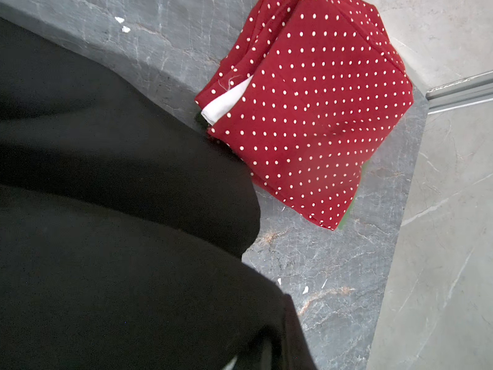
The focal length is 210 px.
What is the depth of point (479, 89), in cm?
38.3
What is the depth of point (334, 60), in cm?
21.1
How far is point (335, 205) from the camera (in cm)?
23.9
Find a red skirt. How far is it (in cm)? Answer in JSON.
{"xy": [311, 106], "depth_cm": 20.8}
